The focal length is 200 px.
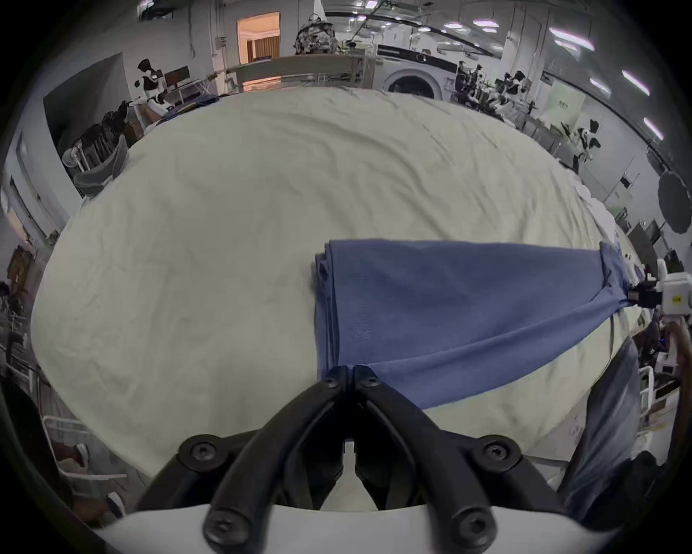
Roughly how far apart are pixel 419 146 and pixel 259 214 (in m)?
0.288

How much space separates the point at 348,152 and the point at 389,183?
8.2cm

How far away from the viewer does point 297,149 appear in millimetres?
250

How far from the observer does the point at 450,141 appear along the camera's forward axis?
0.329 metres

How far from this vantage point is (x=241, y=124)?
308 millimetres

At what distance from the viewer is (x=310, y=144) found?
0.850 feet

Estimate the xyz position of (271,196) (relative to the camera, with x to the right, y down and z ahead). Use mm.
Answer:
(-79, -86, 198)

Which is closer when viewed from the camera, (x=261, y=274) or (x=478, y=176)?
(x=261, y=274)

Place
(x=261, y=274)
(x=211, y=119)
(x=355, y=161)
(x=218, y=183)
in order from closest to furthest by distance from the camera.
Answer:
(x=261, y=274), (x=218, y=183), (x=355, y=161), (x=211, y=119)

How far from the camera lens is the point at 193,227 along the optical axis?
0.171 metres

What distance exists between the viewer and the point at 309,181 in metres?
0.213

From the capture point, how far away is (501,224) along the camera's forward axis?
0.710 feet

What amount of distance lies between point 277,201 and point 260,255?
6.7 centimetres

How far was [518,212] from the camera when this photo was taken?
23.3 centimetres

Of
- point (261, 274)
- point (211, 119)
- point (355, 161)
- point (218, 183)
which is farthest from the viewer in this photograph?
point (211, 119)

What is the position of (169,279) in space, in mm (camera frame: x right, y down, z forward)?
(-160, 2, 141)

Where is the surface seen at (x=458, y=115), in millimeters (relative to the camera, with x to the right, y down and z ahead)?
(396, -573, 501)

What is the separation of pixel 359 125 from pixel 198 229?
328 mm

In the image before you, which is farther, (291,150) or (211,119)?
(211,119)

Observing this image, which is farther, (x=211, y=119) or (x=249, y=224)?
(x=211, y=119)

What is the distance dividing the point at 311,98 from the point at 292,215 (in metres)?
0.531

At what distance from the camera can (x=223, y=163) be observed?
22.8 cm
